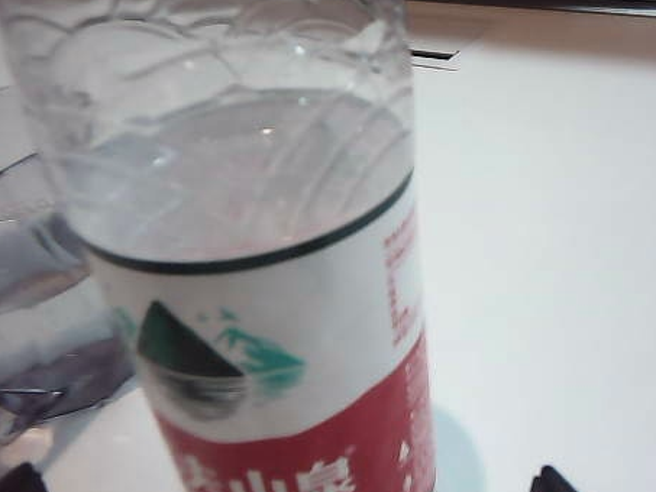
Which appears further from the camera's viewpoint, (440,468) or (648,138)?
(648,138)

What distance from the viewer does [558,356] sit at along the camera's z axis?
24.3cm

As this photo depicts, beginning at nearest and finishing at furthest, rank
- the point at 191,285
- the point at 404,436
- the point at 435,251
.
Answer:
the point at 191,285, the point at 404,436, the point at 435,251

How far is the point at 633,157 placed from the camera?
35.2 cm

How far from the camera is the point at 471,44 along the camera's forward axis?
52.3 centimetres

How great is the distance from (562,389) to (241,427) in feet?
0.493

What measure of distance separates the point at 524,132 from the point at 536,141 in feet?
0.042

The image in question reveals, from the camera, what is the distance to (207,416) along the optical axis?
11.9 centimetres

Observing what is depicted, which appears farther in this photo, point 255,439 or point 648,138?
point 648,138

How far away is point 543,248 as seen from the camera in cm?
29.7

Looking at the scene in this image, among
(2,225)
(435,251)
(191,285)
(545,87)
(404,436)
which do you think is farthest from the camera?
(545,87)

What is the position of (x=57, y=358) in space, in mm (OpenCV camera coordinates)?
(-93, 39, 233)

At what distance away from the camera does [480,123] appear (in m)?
0.406

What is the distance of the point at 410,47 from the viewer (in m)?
0.533

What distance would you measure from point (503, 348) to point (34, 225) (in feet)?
0.554

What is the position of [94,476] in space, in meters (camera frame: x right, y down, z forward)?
(-0.079, 0.078, 0.228)

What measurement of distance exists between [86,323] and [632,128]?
1.028 feet

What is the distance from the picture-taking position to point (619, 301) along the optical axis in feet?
0.862

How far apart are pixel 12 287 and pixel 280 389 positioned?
0.429 feet

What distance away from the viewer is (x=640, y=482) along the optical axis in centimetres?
19.9

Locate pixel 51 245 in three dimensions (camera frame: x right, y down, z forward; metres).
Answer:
(-0.086, 0.000, 0.210)
